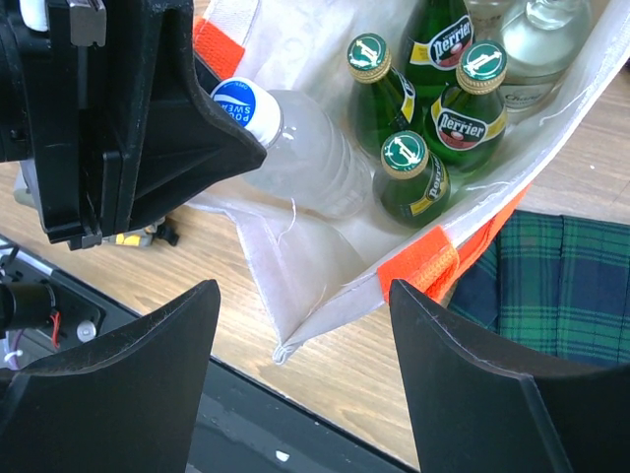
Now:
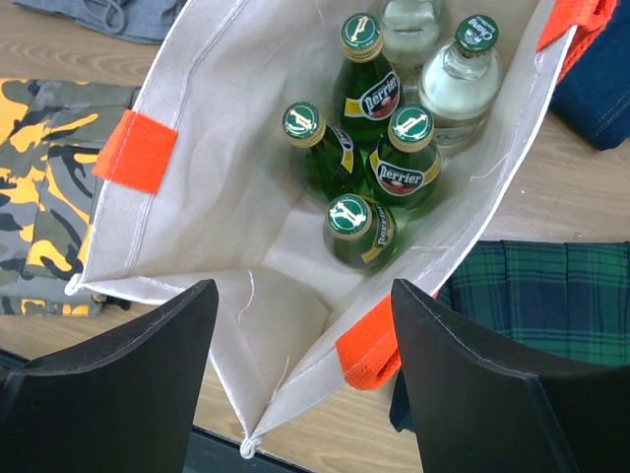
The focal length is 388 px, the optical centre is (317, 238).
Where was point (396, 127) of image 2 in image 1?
[466, 65]
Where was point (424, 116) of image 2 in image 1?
[498, 54]
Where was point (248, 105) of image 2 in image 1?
[314, 38]
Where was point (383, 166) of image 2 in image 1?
[445, 114]
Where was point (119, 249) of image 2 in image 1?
hidden
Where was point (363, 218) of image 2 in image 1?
[419, 158]
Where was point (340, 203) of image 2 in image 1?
[397, 139]
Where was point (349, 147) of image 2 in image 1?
[412, 94]
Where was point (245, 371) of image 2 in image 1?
[284, 286]
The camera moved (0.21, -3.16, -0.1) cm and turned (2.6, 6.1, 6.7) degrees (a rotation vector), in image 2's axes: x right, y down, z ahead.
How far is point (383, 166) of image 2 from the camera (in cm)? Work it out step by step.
Same point in image 1: (445, 114)
Lens distortion: small
With the camera's turn undone = (445, 114) rotated by (-2.6, -6.1, -6.7) degrees = (386, 125)
Shift in y = 125 - 166 = -41 px
Pixels from centre = 125 - 238 = -113 px
Depth = (focal length · move down - pixels from centre · move ahead) / shift = (388 · (-3.16) - (-113) · (-0.1)) / (-41) = (-1226.08 - 11.3) / (-41) = -1237.38 / (-41) = 30.2 cm
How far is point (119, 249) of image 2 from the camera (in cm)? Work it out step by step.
Same point in image 1: hidden, so can't triangulate
Estimated depth ≈ 21.3 cm
